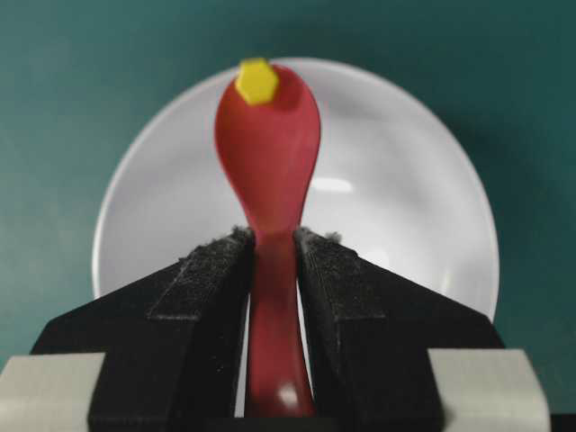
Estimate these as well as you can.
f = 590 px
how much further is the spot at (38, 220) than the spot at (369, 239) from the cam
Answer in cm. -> My estimate is 5.4 centimetres.
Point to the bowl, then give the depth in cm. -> (405, 207), 24.6 centimetres
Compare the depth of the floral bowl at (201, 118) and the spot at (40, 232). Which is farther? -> No floral bowl in view, so I can't say.
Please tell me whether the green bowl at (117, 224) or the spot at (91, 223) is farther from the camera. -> I don't see any green bowl in this image.
